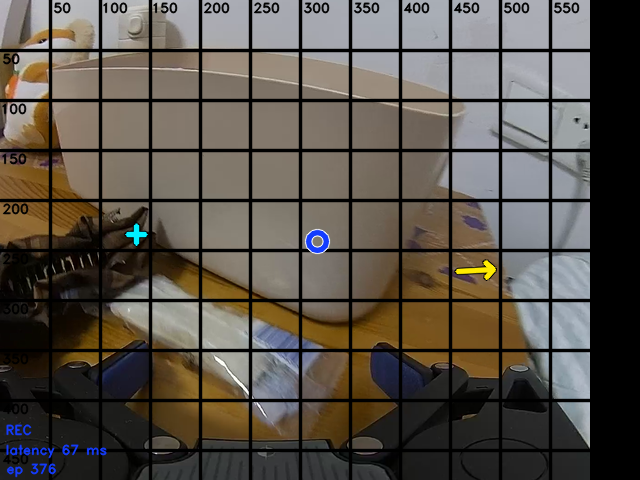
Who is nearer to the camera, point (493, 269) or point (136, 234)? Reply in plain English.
Between point (136, 234) and point (493, 269), the nearer to the camera turns out to be point (136, 234).
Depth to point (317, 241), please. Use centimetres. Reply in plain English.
Relative to the camera, point (317, 241) sits at a depth of 14.8 centimeters.
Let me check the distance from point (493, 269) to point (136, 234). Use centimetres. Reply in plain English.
A straight line from point (493, 269) to point (136, 234) would be 27.5 centimeters long.
